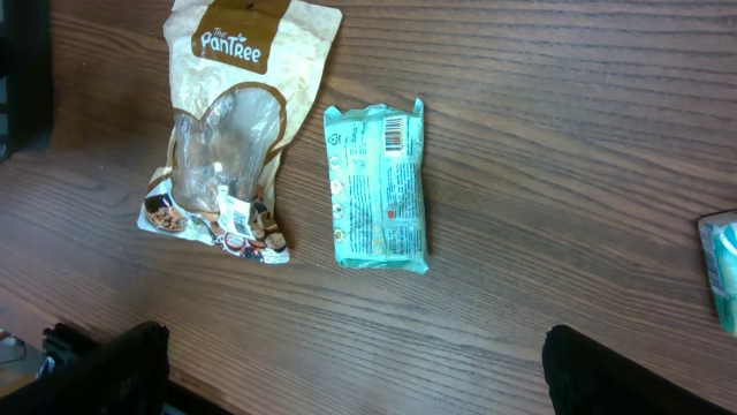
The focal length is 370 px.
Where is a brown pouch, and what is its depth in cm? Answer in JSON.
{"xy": [249, 45], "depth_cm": 28.7}
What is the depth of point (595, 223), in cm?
25.9
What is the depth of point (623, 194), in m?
0.250
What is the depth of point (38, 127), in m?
0.399
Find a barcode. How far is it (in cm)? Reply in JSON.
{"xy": [395, 122], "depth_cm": 26.9}
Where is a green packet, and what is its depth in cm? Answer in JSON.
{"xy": [374, 140], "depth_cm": 27.2}
